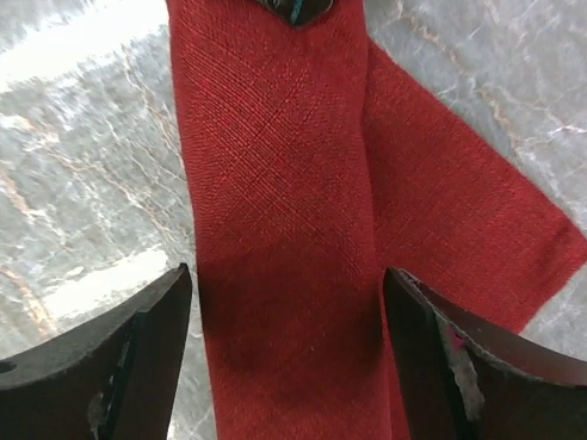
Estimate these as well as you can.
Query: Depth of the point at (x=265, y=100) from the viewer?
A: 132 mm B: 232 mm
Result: A
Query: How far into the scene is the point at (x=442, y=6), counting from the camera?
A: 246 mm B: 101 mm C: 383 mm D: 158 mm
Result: D
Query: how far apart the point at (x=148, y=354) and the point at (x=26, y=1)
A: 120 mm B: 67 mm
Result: A
